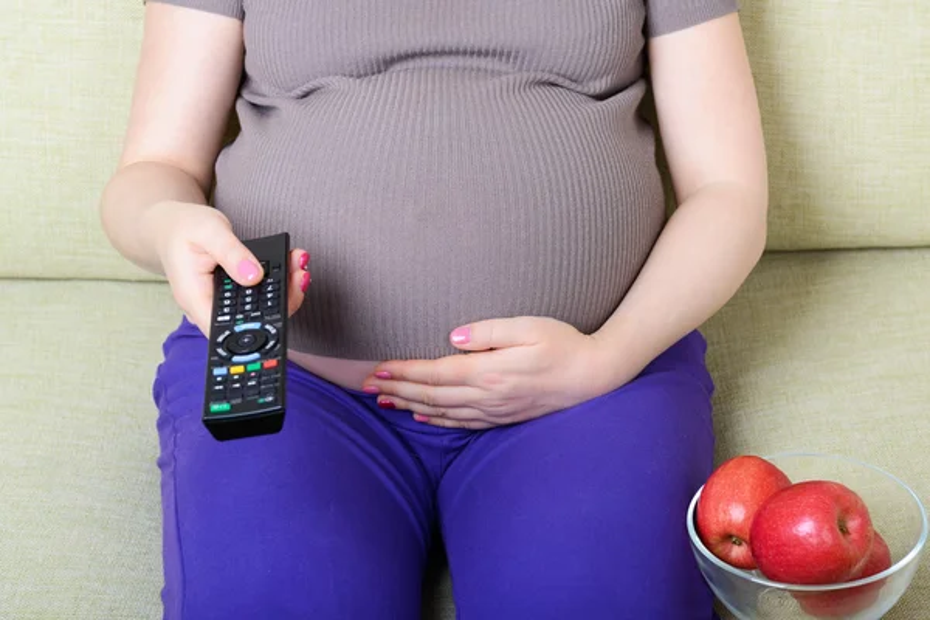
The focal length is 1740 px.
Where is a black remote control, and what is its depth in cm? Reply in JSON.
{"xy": [248, 347], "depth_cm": 115.4}
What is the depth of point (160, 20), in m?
1.421
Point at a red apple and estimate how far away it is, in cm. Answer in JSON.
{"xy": [812, 533], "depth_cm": 111.9}
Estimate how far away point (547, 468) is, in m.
1.238
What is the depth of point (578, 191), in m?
1.304
